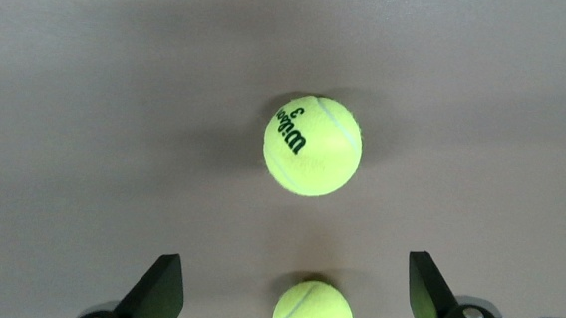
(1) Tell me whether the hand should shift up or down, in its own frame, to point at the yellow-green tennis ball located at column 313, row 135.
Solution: up
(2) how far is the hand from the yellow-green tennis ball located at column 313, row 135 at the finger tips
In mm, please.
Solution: 90mm
